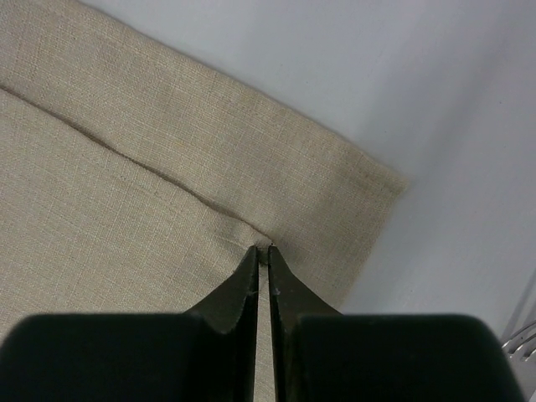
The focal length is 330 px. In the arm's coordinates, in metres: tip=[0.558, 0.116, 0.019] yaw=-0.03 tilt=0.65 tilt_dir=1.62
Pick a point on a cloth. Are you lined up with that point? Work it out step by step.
Cloth: at (149, 167)
Going straight down, the gripper lands at: (263, 243)
Offset right in the image ~ -0.053 m
Offset up in the image ~ 0.036 m
Image right, in the arm's axes = (cos(yaw), sin(yaw)) = (cos(-0.03), sin(-0.03)) = (1.000, -0.030)
Image up, in the arm's axes = (-sin(yaw), cos(yaw)) = (0.030, 1.000)
Move = offset right * image right + offset up * image up = -0.053 * (1.000, -0.030) + 0.036 * (0.030, 1.000) = (-0.052, 0.038) m
Goal = tip + move = (0.558, 0.116) + (-0.052, 0.038) = (0.506, 0.154) m
Length of the move = sqrt((-0.052)**2 + 0.038**2) = 0.064 m
Lined up (within 0.02 m)? 0.064 >= 0.02, so no
